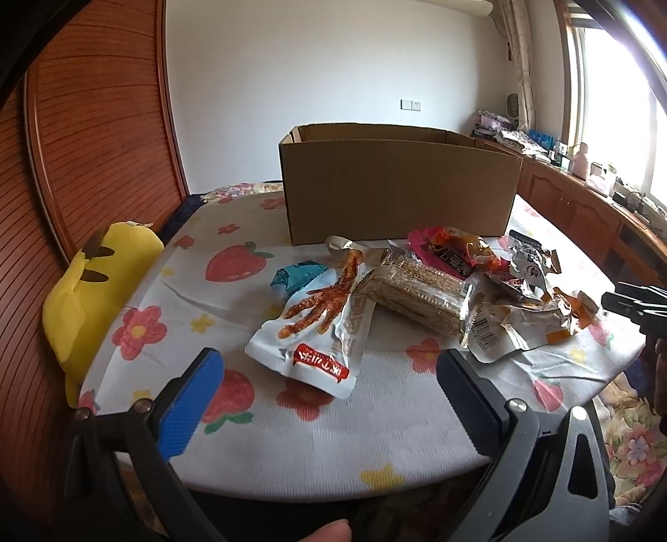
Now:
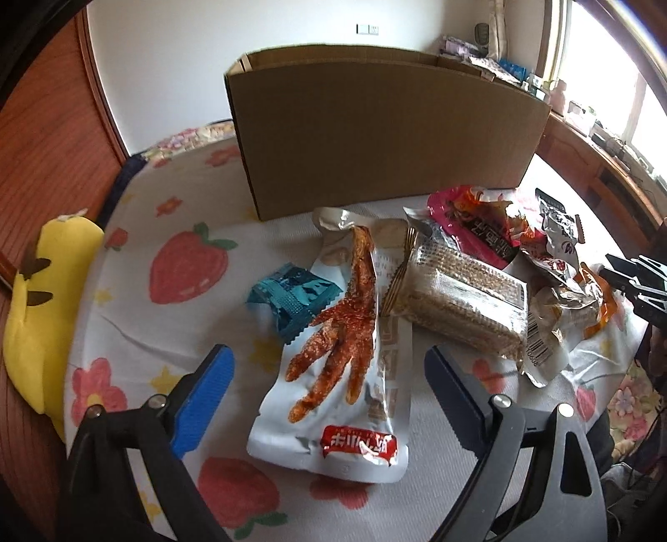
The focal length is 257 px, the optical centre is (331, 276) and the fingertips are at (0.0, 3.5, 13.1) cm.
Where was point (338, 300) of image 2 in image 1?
[329, 285]
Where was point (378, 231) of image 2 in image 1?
[369, 255]
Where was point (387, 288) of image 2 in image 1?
[361, 279]
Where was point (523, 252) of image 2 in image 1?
[488, 275]
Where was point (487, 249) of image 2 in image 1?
[450, 268]
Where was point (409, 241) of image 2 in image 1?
[384, 255]
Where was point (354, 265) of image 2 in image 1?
[344, 268]
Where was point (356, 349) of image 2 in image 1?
[332, 306]
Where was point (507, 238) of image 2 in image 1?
[467, 260]
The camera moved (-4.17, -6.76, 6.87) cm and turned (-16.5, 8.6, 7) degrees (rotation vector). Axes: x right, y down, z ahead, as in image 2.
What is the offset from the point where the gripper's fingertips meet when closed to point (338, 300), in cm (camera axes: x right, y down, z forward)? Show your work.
Match in image 1: (329, 285)
Lens distortion: small
Corrected for the turn = (329, 285) rotated by (16.5, -8.6, -7) degrees = (286, 212)
Parallax in y = 212 − 300 = -88 px
Pixels from centre = 212 − 276 = -64 px
Depth = (focal length × move down − pixels from centre × move ahead) / parallax = (257 × (-6.76) − (-64) × 6.87) / (-88) = (-1737.32 − (-439.68)) / (-88) = -1297.64 / (-88) = 14.7 cm
Right of the camera = (x − centre x) × depth / focal length = (338 − 331) × 14.7 / 257 = 0.4 cm
Down from the camera = (y − centre y) × depth / focal length = (300 − 276) × 14.7 / 257 = 1.4 cm
Offset = (right, down, depth) − fingertips = (0.4, 1.4, 14.7) − (0.0, 3.5, 13.1) = (0.4, -2.1, 1.6) cm
Between the fingers? no
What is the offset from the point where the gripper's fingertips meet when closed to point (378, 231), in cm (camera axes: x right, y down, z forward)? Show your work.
Match in image 1: (369, 255)
Lens distortion: small
Corrected for the turn = (369, 255) rotated by (16.5, -8.6, -7) degrees = (324, 175)
Parallax in y = 175 − 231 = -56 px
Pixels from centre = 175 − 276 = -101 px
Depth = (focal length × move down − pixels from centre × move ahead) / parallax = (257 × (-6.76) − (-101) × 6.87) / (-56) = (-1737.32 − (-693.87)) / (-56) = -1043.45 / (-56) = 18.6 cm
Right of the camera = (x − centre x) × depth / focal length = (378 − 331) × 18.6 / 257 = 3.4 cm
Down from the camera = (y − centre y) × depth / focal length = (231 − 276) × 18.6 / 257 = -3.3 cm
Offset = (right, down, depth) − fingertips = (3.4, -3.3, 18.6) − (0.0, 3.5, 13.1) = (3.4, -6.8, 5.5) cm
Between the fingers? no
